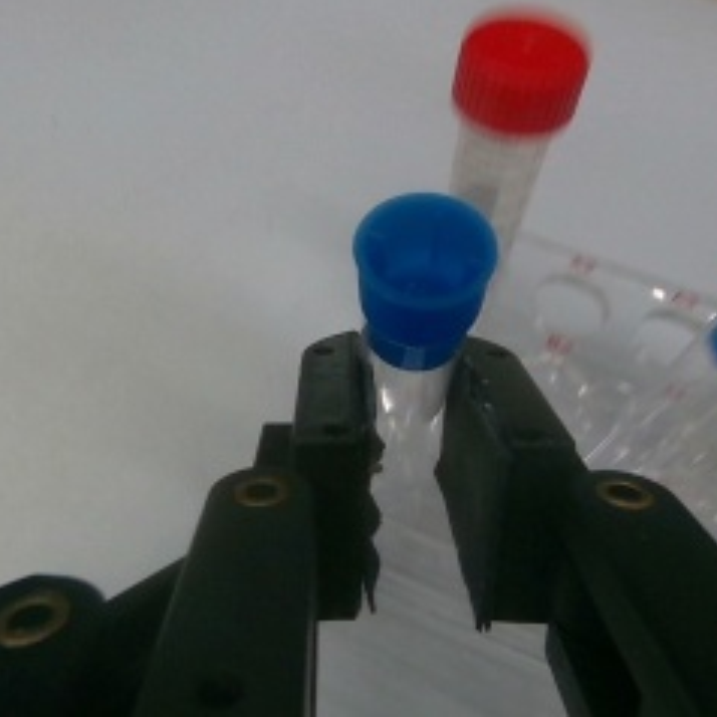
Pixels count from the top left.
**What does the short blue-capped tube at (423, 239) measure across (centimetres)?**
1.3 cm

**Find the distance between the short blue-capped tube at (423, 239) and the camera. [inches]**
2.7 in

